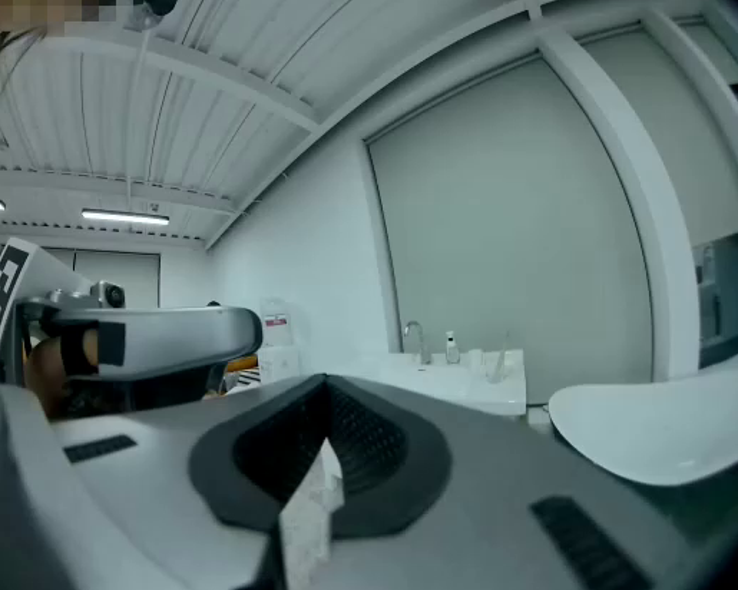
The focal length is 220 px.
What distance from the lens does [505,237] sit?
1092mm

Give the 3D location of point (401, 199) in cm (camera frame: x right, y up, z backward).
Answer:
(24.5, 66.7, -144.4)

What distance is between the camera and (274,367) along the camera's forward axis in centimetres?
165.8

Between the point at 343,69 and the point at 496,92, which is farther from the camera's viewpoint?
the point at 343,69

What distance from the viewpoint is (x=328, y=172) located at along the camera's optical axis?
1624 millimetres

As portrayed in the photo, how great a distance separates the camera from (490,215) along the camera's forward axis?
1.126 m

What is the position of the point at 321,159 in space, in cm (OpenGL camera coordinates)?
(-40.0, 120.6, -167.5)

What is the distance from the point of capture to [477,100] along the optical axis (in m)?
1.053

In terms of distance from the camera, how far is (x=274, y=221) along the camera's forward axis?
2129mm

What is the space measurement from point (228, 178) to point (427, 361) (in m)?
2.722

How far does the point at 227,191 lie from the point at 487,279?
294.8cm

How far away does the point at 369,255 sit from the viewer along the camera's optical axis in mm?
1431

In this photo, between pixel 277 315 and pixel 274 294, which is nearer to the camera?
pixel 277 315

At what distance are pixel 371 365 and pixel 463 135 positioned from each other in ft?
5.178

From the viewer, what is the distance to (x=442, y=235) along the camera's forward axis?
4.271ft

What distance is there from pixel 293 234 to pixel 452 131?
5.185ft

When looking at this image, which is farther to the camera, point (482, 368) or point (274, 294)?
point (274, 294)

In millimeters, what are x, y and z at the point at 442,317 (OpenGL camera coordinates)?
(448, -139, -1321)

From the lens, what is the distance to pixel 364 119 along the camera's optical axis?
4.533 feet

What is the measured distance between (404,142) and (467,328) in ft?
4.482

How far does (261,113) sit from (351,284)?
5.315 feet
